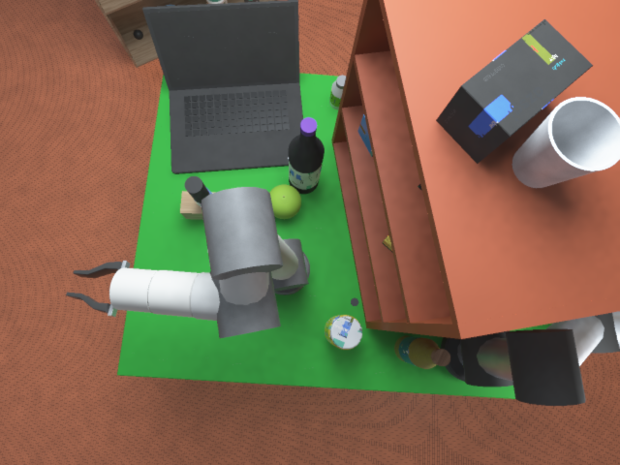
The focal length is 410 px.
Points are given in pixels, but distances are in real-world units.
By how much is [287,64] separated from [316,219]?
398mm

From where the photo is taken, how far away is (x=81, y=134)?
5.506 feet

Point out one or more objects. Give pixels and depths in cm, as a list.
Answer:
- bottle (420, 352): 80.6 cm
- cup (575, 138): 44.2 cm
- laptop (230, 82): 106.3 cm
- jar (343, 331): 83.6 cm

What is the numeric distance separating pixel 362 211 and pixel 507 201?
38.1 centimetres

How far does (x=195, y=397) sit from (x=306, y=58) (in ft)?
4.746

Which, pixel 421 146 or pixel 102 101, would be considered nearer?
pixel 421 146

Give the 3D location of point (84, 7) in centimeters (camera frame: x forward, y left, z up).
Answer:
(179.9, 98.4, 98.4)

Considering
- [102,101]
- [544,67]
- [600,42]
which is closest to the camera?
[544,67]

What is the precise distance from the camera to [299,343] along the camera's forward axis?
3.149 ft

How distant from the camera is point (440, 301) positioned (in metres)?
0.620

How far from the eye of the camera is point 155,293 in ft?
1.954

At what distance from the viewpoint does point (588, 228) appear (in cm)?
46.5

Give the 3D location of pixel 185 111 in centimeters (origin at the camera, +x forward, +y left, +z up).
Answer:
(105.3, 31.8, 30.8)

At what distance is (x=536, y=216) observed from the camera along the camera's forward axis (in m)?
0.465

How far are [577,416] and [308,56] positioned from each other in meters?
1.787

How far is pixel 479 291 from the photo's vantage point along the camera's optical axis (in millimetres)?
444

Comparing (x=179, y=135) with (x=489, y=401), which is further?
(x=489, y=401)

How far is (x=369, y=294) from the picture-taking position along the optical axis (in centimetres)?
97.6
